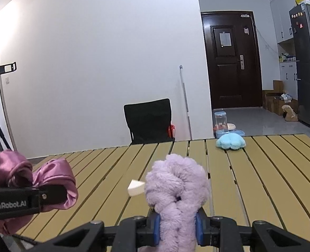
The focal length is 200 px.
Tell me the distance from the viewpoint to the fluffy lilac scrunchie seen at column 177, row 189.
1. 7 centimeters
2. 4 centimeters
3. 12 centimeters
3
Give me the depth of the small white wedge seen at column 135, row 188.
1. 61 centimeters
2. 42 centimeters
2
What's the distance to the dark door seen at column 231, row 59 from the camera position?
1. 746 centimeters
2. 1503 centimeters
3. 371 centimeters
3
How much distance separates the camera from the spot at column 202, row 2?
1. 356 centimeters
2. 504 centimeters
1
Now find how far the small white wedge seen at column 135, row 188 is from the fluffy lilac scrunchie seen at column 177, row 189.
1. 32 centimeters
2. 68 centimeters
1
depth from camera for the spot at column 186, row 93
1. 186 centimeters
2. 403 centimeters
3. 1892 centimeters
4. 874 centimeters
1
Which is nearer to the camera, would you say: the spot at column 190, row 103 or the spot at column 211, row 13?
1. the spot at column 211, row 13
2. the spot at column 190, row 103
2
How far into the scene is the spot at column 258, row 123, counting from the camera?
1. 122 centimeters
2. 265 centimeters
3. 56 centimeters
2
